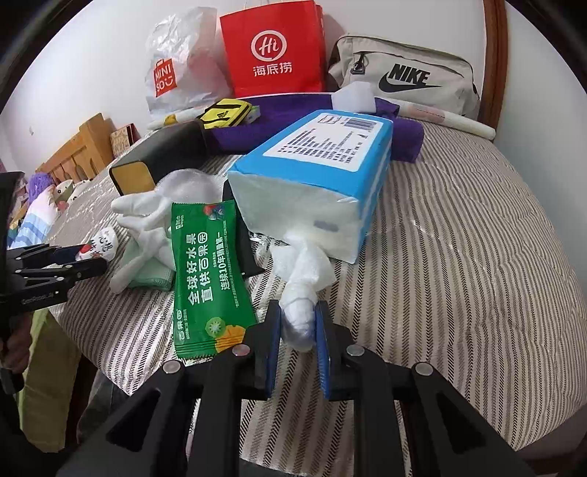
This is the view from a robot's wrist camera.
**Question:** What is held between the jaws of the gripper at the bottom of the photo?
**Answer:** A crumpled white tissue

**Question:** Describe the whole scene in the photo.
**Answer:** A black gripper holds a crumpled white tissue above a striped surface, near a blue and white box and a green packet with Chinese writing. Behind them are a purple cloth, a yellow and black item, a white plastic bag, a red bag and a pale bag marked Nike. Another black gripper reaches in from the left.

**Question:** How far away does the blue tissue pack located at (323, 165) sit from the point where this was shot? Roughly is fine.
**Answer:** The camera is 126 millimeters from the blue tissue pack located at (323, 165).

**Question:** Depth to the white tissue located at (301, 290), please. Roughly is fine.
**Answer:** Estimated at 114 millimeters.

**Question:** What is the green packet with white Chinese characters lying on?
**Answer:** The green packet is lying on a striped cloth surface.

